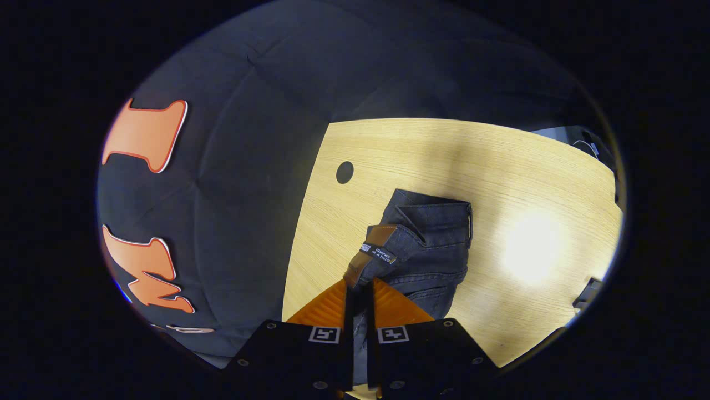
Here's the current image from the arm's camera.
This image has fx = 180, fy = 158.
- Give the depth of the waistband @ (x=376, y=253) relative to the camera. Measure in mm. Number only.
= 130
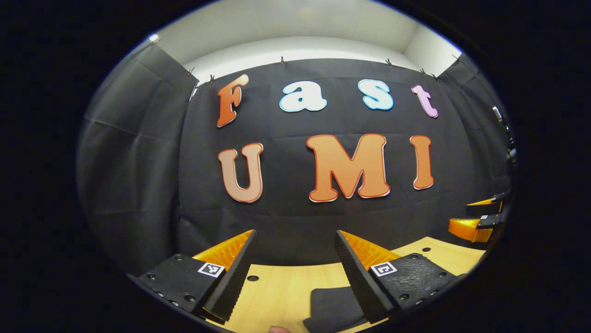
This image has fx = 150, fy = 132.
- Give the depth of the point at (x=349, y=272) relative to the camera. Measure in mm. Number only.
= 82
